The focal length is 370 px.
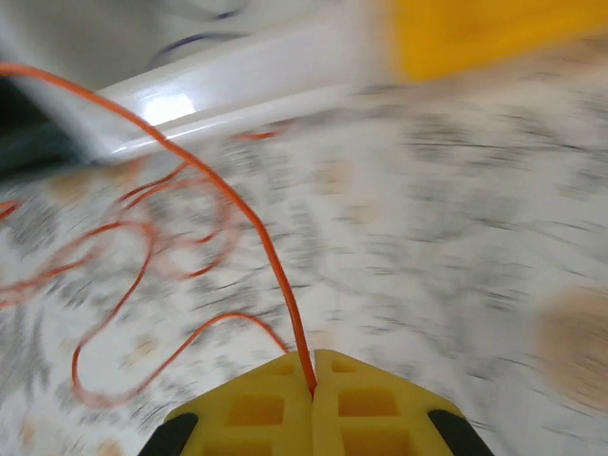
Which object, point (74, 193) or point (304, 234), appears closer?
point (304, 234)

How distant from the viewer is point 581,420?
11.7cm

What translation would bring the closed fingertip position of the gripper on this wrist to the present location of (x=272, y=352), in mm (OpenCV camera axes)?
(-16, 19, 68)

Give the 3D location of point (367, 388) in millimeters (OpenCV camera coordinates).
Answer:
(12, 31, 71)

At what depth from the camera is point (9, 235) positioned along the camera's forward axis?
0.767ft

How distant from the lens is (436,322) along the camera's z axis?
134mm

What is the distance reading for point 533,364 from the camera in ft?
0.401

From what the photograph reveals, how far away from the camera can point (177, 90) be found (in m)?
0.126

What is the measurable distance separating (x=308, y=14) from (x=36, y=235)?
21.4cm

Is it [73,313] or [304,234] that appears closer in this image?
[304,234]

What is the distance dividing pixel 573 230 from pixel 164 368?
0.184 meters

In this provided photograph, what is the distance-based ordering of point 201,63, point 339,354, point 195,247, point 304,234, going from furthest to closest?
point 195,247
point 304,234
point 201,63
point 339,354

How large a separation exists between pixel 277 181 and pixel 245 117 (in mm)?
37

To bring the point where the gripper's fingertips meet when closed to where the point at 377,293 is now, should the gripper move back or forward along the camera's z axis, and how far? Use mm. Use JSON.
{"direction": "forward", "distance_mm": 49}

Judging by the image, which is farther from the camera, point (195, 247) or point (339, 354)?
point (195, 247)

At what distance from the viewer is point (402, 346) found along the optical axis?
0.456 feet

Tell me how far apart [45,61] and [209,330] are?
0.405 feet

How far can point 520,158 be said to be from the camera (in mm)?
123

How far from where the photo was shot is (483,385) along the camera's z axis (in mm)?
128

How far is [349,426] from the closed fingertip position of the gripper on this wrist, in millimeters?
34

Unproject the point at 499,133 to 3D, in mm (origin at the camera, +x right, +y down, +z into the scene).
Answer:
(65, -32, 125)

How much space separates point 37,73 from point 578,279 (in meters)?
0.192

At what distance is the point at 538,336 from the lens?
0.122m

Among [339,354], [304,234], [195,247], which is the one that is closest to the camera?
[339,354]

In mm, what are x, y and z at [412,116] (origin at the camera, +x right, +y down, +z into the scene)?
(39, -41, 136)

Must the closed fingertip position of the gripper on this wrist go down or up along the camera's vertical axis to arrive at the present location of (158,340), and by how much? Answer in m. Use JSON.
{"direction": "down", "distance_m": 0.021}

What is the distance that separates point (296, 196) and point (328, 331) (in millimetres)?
57
